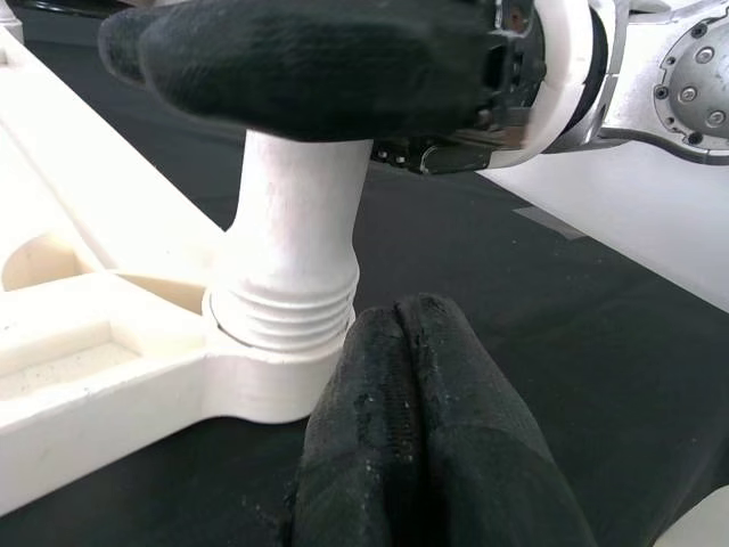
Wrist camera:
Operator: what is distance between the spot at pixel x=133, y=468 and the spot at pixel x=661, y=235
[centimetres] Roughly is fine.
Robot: 46
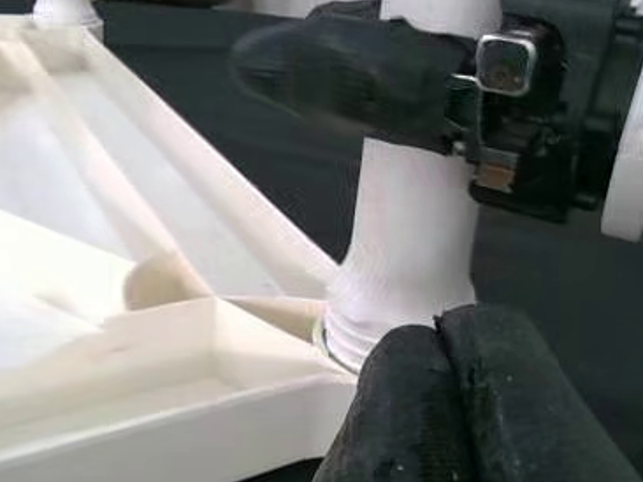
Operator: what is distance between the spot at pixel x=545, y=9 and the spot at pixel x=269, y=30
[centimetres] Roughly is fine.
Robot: 7
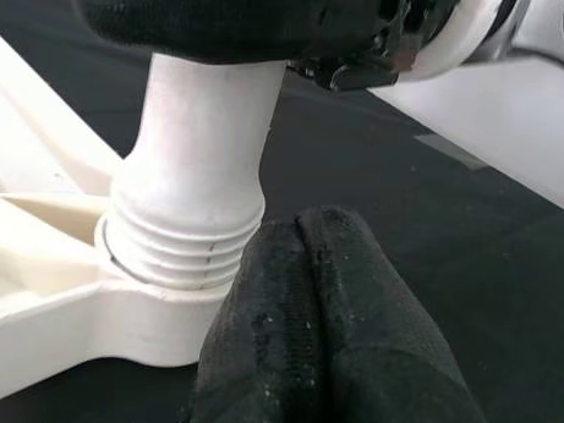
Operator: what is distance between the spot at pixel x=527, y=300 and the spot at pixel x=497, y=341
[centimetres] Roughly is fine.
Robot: 6
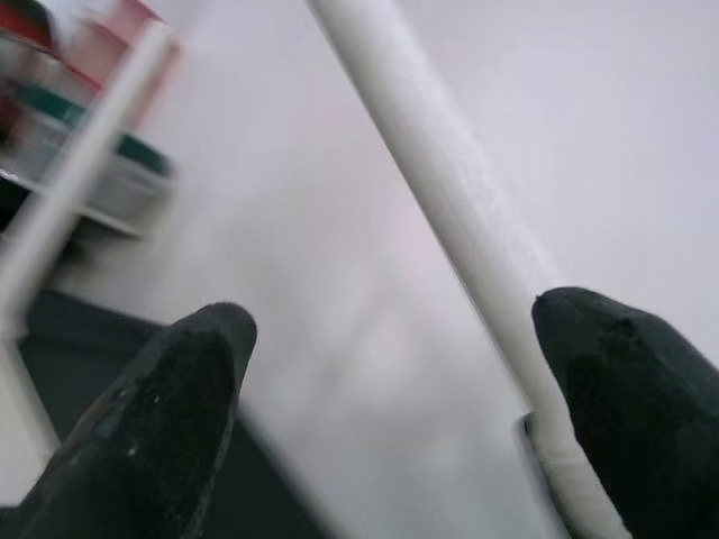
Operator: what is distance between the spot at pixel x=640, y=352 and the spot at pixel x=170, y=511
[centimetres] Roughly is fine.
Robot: 7
